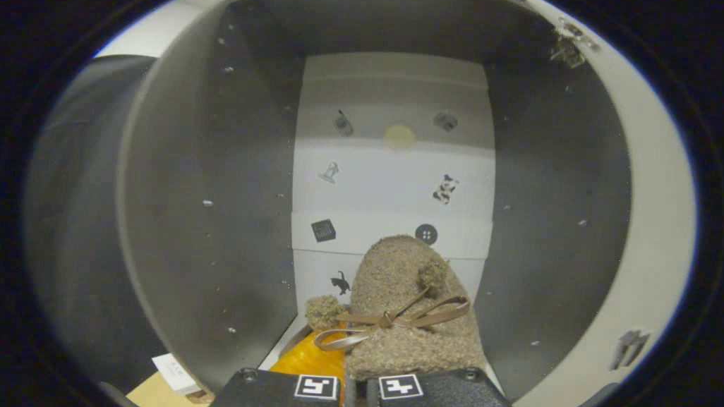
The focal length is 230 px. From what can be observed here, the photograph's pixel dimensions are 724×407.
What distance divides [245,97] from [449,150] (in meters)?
0.305

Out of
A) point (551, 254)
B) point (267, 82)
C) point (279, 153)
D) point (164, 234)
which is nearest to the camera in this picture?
point (164, 234)

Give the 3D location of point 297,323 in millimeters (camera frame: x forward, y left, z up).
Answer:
(354, 118, -246)

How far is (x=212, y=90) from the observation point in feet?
0.522

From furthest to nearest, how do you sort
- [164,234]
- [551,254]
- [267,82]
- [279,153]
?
[279,153] > [267,82] > [551,254] > [164,234]

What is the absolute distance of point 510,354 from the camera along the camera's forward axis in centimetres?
18.3

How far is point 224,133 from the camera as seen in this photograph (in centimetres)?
19.2

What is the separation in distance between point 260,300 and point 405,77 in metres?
0.471

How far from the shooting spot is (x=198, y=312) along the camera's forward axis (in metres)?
0.147

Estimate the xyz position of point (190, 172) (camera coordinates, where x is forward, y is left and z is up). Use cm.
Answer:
(15.3, 14.2, 3.5)

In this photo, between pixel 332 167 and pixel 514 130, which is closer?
pixel 514 130

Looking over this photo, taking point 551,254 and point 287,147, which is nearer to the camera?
point 551,254

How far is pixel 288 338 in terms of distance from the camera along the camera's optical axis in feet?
1.003

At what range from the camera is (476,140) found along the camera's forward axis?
344 mm

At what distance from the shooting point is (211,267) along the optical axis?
17.7 centimetres

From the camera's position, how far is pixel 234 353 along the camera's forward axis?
0.179 metres

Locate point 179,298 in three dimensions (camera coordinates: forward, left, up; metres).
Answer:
(0.129, 0.150, -0.082)

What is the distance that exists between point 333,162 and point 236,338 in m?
0.318

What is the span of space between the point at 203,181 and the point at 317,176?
0.209 meters

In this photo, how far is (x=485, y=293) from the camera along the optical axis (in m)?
0.314

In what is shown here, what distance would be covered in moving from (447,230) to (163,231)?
0.360m

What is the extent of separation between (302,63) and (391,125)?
0.737ft

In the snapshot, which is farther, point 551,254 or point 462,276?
point 462,276
